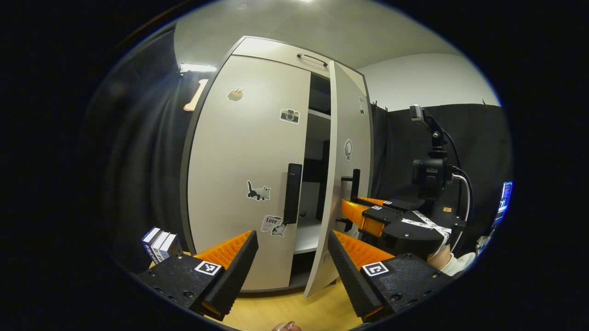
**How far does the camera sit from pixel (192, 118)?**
23.3 cm

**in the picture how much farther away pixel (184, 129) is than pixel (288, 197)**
33.2 cm

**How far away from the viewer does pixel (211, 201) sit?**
25.5 cm

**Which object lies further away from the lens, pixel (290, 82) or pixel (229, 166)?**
pixel (290, 82)

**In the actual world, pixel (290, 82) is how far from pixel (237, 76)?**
13.9 cm

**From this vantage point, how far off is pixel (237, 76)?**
27.4 cm

